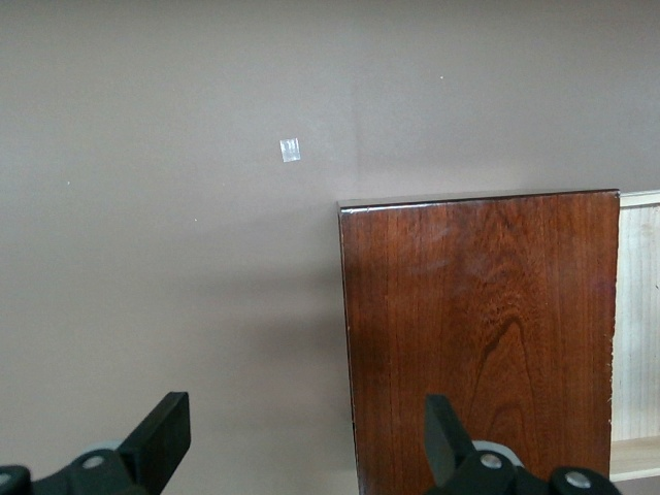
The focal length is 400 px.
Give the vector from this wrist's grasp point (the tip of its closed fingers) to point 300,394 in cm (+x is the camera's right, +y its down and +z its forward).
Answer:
(-3.9, 15.5, 44.4)

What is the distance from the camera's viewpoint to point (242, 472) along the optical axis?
0.63 m

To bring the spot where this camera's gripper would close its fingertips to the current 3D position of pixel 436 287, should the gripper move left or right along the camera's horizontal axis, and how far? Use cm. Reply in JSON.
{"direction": "right", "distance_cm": 10.6}

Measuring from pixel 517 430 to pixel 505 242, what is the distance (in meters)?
0.19

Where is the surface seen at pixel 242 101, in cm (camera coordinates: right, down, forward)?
(-12.3, -20.5, 54.3)

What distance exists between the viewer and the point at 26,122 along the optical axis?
54.3cm

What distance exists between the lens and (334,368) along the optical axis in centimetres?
60.3

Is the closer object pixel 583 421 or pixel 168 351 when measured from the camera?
pixel 583 421

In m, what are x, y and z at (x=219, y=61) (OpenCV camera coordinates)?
(-0.153, -0.257, 0.534)

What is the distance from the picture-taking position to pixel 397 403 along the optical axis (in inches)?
15.21

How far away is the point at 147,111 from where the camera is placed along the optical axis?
0.54 m

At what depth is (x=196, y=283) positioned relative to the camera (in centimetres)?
58.1

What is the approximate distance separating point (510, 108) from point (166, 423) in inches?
22.65

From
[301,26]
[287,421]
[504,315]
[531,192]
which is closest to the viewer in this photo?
[504,315]

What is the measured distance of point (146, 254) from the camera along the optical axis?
57.3cm

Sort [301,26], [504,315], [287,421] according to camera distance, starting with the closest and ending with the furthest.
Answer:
[504,315], [301,26], [287,421]

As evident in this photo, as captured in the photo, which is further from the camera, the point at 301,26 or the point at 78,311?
the point at 78,311

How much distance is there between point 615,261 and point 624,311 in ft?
0.51

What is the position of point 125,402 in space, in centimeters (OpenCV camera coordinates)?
(-31.8, 23.1, 60.6)

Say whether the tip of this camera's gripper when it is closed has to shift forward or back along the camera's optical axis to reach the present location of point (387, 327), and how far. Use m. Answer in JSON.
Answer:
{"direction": "forward", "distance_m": 0.210}

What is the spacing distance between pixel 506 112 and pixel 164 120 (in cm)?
47.2

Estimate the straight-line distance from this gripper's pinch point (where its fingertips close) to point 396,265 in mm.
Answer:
219

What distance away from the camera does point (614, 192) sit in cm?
36.1

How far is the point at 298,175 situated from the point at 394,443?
1.170 ft

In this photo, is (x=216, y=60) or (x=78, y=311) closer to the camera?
(x=216, y=60)

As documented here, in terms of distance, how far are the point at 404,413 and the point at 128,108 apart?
52.0cm

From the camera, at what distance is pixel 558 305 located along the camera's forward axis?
0.38 m
